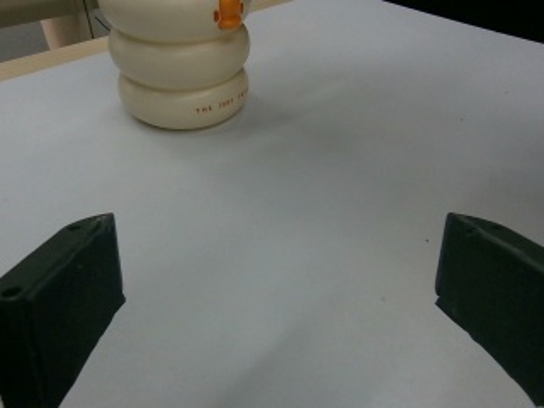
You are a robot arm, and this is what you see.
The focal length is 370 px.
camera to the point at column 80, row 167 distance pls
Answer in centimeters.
24 centimeters, roughly.

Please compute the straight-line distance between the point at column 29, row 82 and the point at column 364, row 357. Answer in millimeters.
Roughly 351 millimeters in a straight line.

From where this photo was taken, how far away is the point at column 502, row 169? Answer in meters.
It's roughly 0.28 meters from the lens.

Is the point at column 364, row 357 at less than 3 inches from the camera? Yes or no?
No

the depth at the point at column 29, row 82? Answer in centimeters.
Roughly 32 centimeters.

